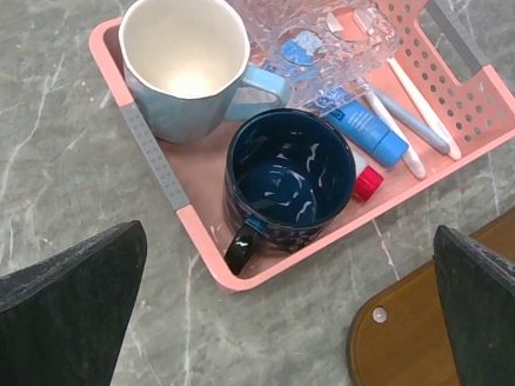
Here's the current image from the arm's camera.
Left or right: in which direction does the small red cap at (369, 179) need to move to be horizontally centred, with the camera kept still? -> left
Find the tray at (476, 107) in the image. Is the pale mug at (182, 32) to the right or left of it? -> left
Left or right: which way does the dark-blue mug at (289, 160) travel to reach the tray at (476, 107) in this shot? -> right
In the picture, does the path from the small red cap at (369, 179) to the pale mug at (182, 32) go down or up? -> up
